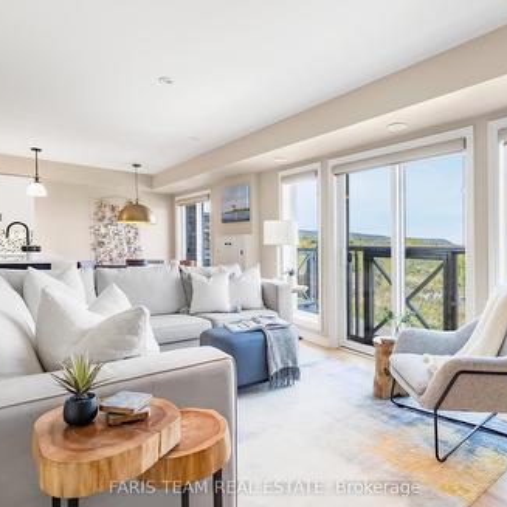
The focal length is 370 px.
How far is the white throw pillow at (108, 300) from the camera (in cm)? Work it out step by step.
Opposite edges: (91, 311), (117, 285)
Real span ≈ 19.7 cm
Span in the image = √((117 - 91)² + (311 - 285)²) = 37 px
Distance from the camera = focal length × real span / span in the image = 370 × 19.7 / 37 = 197.0 cm
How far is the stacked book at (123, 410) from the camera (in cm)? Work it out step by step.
Opposite edges: (99, 408), (152, 398)
Real span ≈ 13.8 cm
Span in the image = √((152 - 99)² + (408 - 398)²) = 54 px
Distance from the camera = focal length × real span / span in the image = 370 × 13.8 / 54 = 94.6 cm
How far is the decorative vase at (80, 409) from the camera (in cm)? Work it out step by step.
Opposite edges: (62, 409), (98, 409)
Real span ≈ 8.9 cm
Span in the image = 98 - 62 = 36 px
Distance from the camera = focal length × real span / span in the image = 370 × 8.9 / 36 = 91.5 cm
